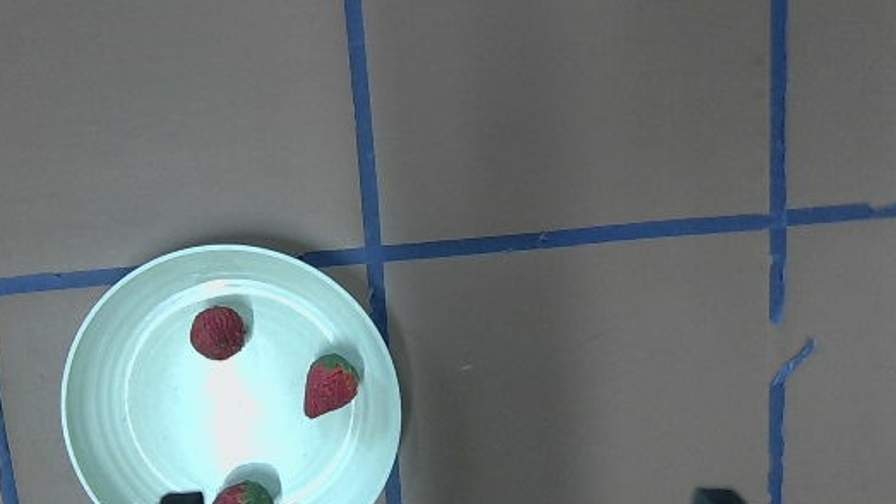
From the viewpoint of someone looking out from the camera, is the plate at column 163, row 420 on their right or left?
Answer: Left
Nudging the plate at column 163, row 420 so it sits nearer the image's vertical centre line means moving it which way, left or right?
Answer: Right
